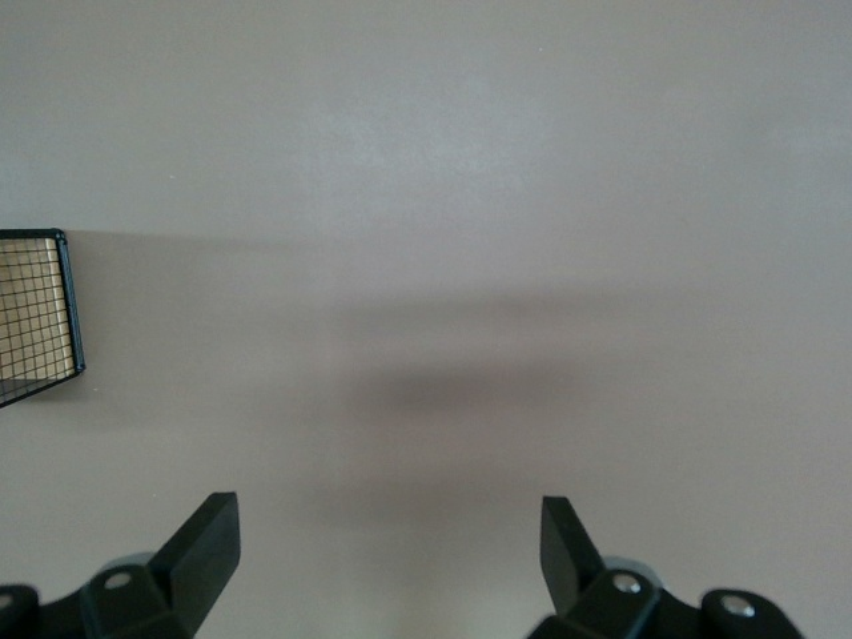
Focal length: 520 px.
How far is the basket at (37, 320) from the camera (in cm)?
54.3
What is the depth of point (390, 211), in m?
0.526
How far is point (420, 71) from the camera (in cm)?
50.0
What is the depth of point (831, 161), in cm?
50.7
